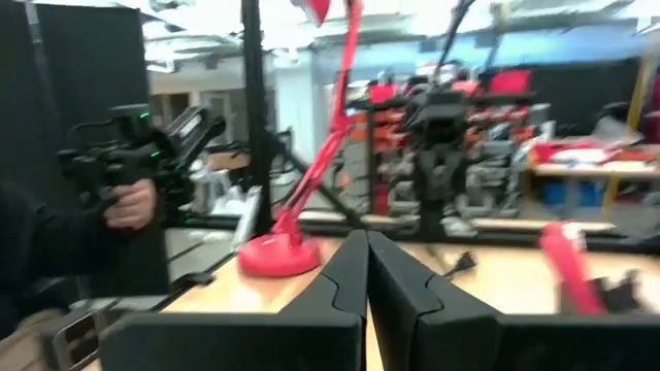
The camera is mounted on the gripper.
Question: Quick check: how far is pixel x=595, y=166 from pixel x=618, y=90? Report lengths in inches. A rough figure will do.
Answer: roughly 98 in

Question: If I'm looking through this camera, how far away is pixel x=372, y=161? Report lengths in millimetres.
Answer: That's 2556 mm.

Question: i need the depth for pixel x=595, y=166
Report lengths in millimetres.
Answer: That's 1996 mm.

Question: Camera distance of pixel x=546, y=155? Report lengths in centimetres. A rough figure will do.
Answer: Close to 222 cm.

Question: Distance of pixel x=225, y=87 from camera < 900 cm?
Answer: yes

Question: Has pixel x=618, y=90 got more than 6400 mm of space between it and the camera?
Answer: no

